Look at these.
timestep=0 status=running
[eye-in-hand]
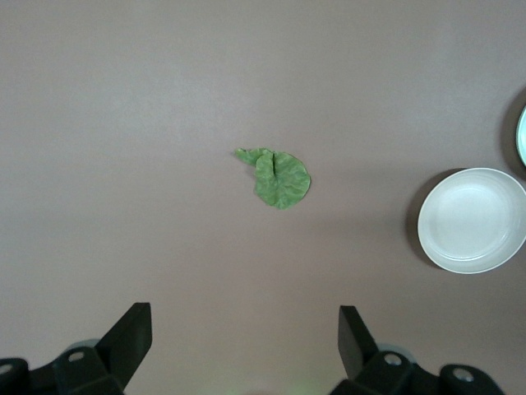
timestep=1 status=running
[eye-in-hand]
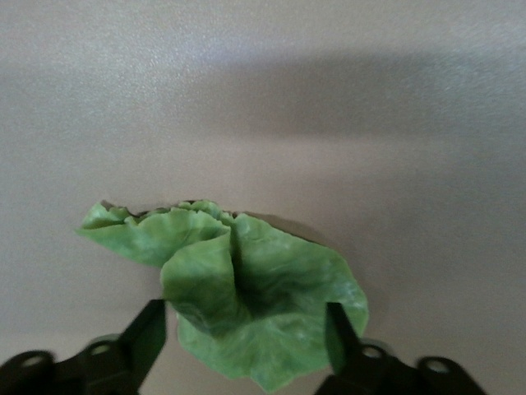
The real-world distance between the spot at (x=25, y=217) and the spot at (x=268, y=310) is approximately 5.1 inches.
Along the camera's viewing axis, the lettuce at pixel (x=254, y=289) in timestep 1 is 6.0 inches out.
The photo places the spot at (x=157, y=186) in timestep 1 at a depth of 5.9 inches.
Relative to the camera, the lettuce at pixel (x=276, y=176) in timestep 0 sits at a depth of 23.3 inches.
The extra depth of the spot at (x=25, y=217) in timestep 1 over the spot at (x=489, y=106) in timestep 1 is 0.9 inches.
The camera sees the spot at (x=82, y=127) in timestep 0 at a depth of 23.6 inches.
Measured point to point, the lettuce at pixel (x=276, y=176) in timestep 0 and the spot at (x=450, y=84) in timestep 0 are 13.5 inches apart.
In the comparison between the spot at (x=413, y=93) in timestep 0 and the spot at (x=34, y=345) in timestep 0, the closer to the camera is the spot at (x=413, y=93) in timestep 0.
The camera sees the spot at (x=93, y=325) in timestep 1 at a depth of 7.0 inches.
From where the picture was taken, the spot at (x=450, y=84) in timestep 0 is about 21.6 inches away.
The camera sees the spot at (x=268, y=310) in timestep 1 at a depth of 6.1 inches.
